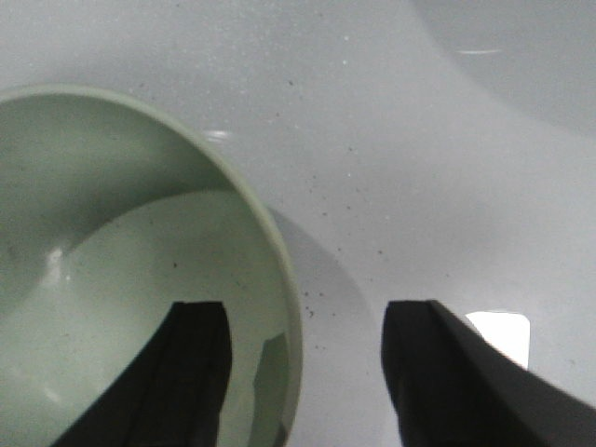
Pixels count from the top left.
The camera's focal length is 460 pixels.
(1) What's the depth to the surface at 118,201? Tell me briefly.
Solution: Around 175 mm.
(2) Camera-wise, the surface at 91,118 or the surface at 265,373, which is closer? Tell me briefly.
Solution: The surface at 91,118, I think.
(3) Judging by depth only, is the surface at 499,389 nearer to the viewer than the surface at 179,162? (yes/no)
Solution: Yes
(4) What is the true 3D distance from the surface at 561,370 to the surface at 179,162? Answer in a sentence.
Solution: The distance is about 154 mm.
